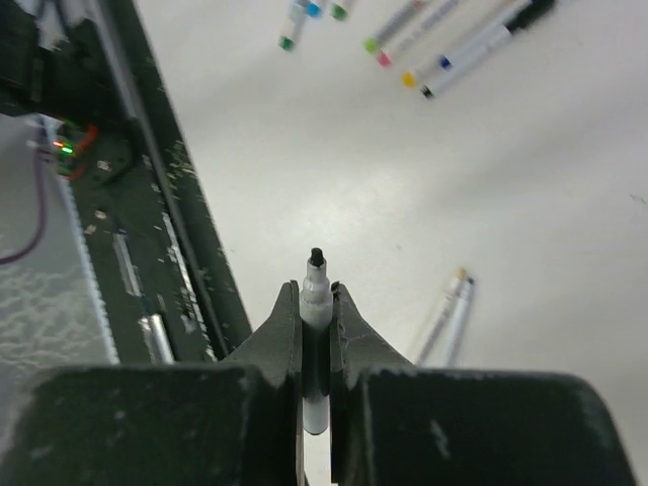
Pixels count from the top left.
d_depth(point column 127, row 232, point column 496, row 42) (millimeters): 129
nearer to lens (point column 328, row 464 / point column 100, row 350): point column 328, row 464
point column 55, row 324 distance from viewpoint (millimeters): 447
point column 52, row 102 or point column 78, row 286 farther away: point column 78, row 286
